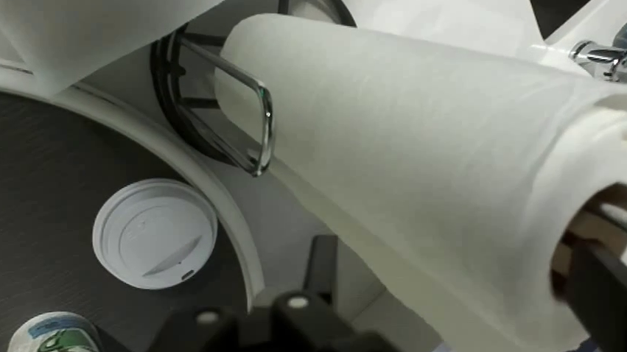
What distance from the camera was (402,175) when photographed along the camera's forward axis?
20.4 centimetres

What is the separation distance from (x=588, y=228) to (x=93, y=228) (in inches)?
13.67

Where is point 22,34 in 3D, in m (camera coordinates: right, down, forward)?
(-0.179, -0.087, 0.356)

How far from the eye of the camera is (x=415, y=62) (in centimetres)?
22.8

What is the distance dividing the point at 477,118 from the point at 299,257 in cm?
34.9

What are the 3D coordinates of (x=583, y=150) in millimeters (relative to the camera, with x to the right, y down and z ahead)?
(84, -8, 163)

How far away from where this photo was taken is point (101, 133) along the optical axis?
1.284 feet

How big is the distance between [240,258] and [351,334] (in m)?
0.374

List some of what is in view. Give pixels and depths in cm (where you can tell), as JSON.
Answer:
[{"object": "wire holder", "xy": [267, 125]}, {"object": "loose white lid", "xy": [155, 233], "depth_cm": 41.8}, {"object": "paper towel roll", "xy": [438, 138], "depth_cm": 19.3}]

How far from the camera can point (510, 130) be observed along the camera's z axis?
0.575 ft

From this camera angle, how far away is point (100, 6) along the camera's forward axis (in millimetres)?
353

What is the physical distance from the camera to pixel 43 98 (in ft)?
1.194

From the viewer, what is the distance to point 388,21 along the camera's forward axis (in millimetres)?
476

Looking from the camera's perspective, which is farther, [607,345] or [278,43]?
[278,43]

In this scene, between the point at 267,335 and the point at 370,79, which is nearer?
the point at 267,335

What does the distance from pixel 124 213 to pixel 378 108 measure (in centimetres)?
25.5

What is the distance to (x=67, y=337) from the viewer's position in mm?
383

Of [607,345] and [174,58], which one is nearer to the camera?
[607,345]
